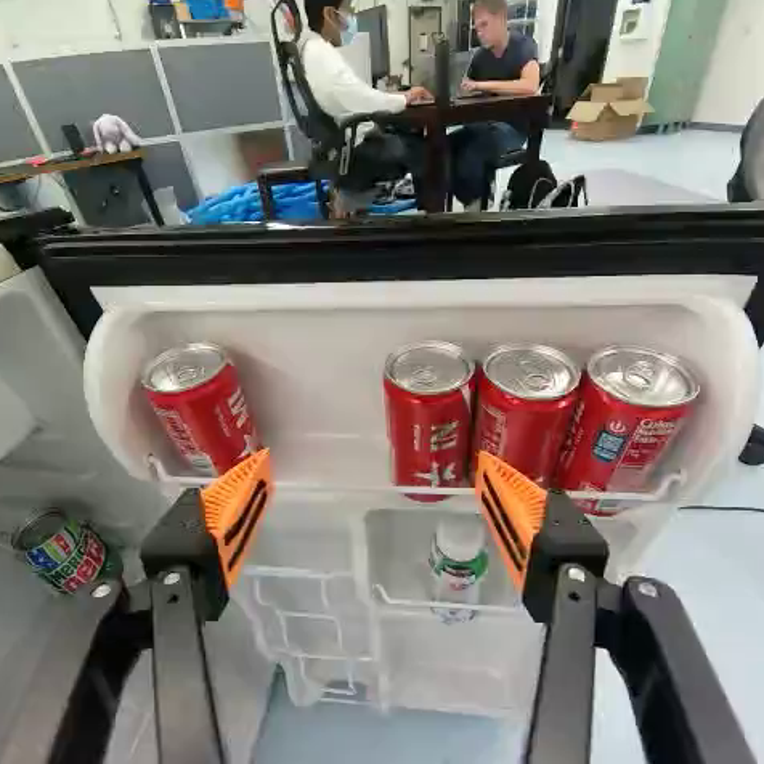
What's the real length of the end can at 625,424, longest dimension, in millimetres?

86 mm

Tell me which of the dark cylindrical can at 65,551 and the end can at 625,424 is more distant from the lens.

The dark cylindrical can

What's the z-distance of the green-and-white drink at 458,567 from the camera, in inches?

13.1 in

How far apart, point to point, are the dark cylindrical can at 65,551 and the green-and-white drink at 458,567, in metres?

0.406 m

